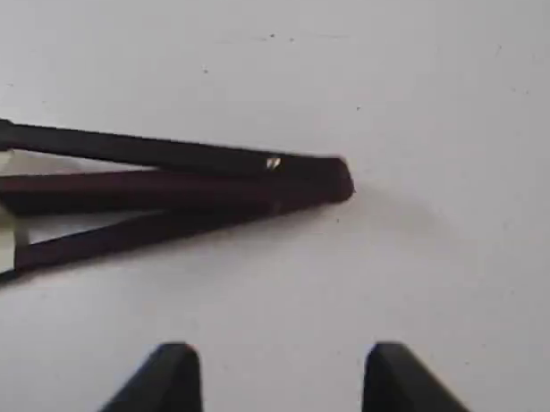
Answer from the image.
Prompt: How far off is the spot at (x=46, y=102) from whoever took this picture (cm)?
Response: 34.4 cm

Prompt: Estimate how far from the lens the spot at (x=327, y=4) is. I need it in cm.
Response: 33.6 cm

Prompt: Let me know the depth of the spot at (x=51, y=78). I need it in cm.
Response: 34.5 cm

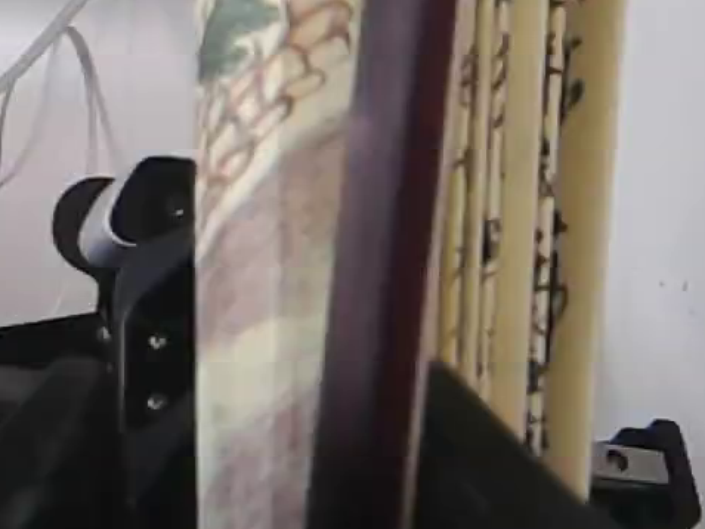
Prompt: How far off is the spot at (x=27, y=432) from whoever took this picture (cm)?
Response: 9.9 cm

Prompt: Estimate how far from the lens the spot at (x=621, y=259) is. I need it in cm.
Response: 31.6 cm

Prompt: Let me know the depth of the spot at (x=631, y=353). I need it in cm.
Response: 31.3 cm

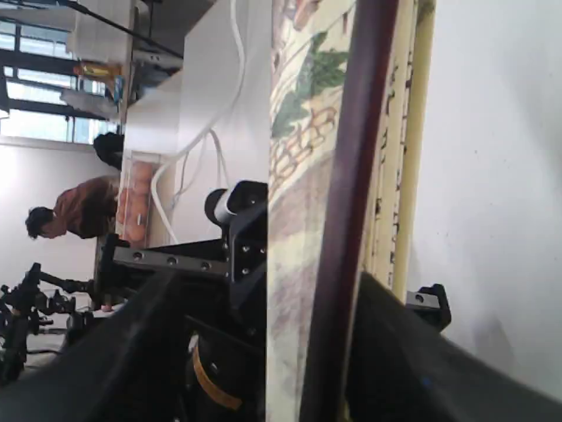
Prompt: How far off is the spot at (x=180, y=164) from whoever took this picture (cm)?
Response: 102.4 cm

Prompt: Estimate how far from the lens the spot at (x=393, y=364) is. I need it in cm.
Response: 8.3 cm

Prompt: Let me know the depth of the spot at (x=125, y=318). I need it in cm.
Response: 9.2 cm

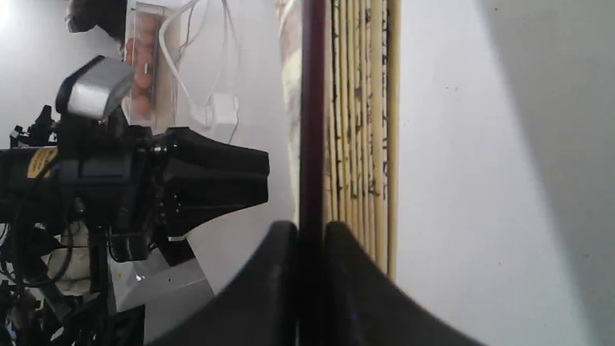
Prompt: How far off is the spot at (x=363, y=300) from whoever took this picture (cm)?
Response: 7.9 cm

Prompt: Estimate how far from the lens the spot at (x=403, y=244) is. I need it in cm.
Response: 31.8 cm

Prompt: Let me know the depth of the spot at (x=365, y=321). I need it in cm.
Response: 7.1 cm

